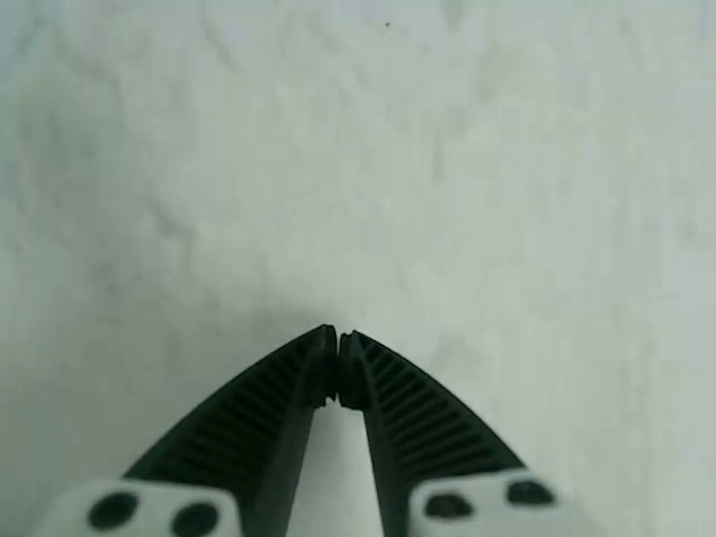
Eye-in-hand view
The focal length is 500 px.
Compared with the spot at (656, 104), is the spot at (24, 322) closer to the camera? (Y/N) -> Y.
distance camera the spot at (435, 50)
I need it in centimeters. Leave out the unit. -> 17.9
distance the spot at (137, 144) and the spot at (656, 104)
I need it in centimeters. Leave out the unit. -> 18.1
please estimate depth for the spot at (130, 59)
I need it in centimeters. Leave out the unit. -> 17.0
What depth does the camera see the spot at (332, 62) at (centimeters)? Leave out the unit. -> 17.6
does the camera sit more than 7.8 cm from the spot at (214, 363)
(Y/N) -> Y.
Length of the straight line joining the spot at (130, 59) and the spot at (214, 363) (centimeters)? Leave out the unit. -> 10.6
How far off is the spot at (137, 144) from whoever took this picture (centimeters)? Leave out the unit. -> 16.7
